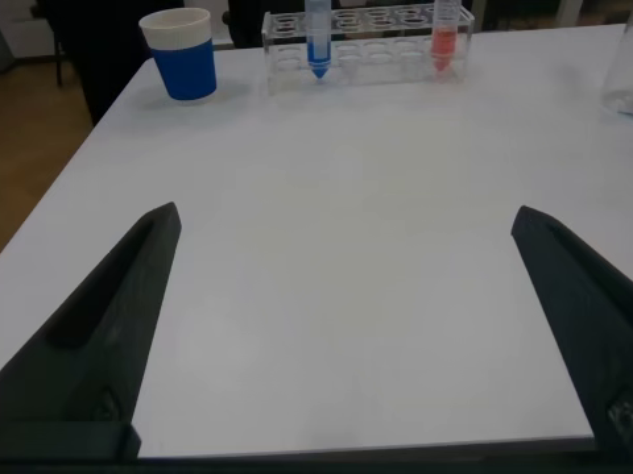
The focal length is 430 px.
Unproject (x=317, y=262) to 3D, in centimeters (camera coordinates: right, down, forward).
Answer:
(0.0, 1.8, 30.3)

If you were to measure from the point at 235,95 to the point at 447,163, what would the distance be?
10.69 inches

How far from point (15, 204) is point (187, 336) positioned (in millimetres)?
1722

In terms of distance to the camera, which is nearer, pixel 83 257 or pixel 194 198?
pixel 83 257

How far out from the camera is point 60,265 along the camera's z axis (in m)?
0.32

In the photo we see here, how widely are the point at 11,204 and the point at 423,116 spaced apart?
1719 millimetres

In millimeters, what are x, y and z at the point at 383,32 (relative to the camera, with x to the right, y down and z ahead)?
(87, -267, 552)

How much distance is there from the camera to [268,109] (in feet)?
1.58

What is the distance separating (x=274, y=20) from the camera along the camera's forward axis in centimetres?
51.2

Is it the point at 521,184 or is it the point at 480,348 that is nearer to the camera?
the point at 480,348

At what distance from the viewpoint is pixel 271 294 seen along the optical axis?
0.932 feet

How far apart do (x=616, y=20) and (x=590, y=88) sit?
9.753 feet

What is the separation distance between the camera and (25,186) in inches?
66.44

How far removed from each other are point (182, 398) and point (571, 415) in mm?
203

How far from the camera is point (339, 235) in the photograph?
324 millimetres

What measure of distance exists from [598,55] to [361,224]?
45.3 cm

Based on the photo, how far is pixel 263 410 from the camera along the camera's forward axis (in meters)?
0.23

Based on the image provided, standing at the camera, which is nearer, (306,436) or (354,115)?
(306,436)

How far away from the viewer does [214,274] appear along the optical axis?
0.982ft

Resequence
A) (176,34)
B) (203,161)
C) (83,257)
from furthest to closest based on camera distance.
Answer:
(176,34) > (203,161) > (83,257)

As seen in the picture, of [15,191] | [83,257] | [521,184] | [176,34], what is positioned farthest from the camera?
[15,191]

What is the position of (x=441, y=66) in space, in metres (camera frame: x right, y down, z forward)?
(0.149, -0.205, 0.509)

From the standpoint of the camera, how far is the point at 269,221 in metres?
0.34
